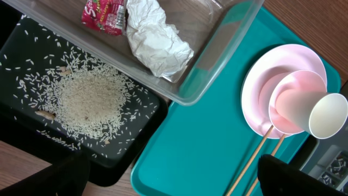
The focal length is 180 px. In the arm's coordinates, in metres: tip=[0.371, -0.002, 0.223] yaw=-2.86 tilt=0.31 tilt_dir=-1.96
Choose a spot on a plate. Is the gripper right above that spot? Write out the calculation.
Plate: pixel (255, 103)
Where the gripper would land: (149, 90)
Gap right in the picture ≈ 0.201 m
Gap up in the picture ≈ -0.028 m
Picture right, in the arm's axes = (cos(yaw), sin(yaw)) = (cos(-2.86), sin(-2.86)) = (-0.961, -0.278)
Picture up, in the arm's axes = (-sin(yaw), cos(yaw)) = (0.278, -0.961)
Move = gap right × picture right + gap up × picture up = 0.201 × (-0.961, -0.278) + (-0.028) × (0.278, -0.961) = (-0.201, -0.029) m
Target = tip + move = (0.371, -0.002) + (-0.201, -0.029) = (0.170, -0.031) m
Length of the move = √((-0.201)² + (-0.029)²) = 0.203 m
Lined up (within 0.02 m)? 0.203 ≥ 0.02, so no
